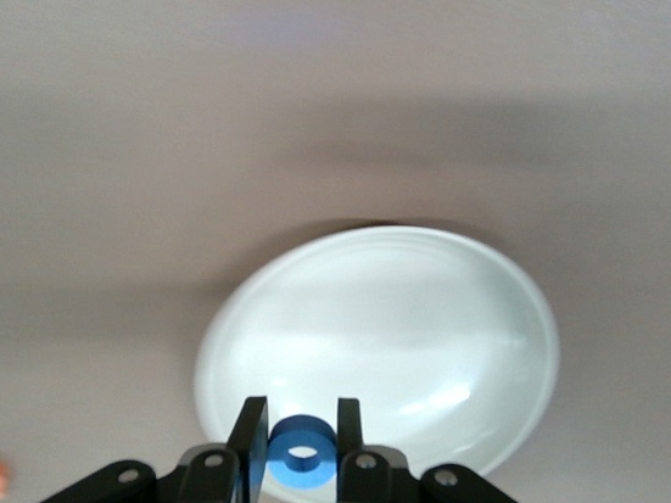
Can you tell if pixel <602, 370> is closer to the camera than pixel <369, 275>? True or false?

false

Give the depth of pixel <250, 205> relative to the camera. Tell me briefly.

The scene depth at pixel <250, 205> is 24.1 cm.

Based on this photo, what's the distance between pixel <607, 15> and pixel <74, 14>? Tell me briefly.

The Euclidean distance from pixel <607, 15> to pixel <74, 14> measures 24.0 cm.

How far into the scene is pixel <607, 15>, counting from the camera? Tell me briefly.

Measured from the camera, pixel <607, 15> is 21.9 cm away.

What distance is there between pixel <250, 205> and pixel <121, 0>? Answer in a sentence.

A string stretched from pixel <250, 205> to pixel <121, 0> would measure 10.5 cm.

Say the depth of pixel <493, 22>. Tell me briefly.

The z-distance from the camera to pixel <493, 22> is 21.6 cm.

Give me the direct distance from pixel <493, 22> to pixel <369, 275>. Tell me briefly.

The Euclidean distance from pixel <493, 22> to pixel <369, 275> measures 13.7 cm.

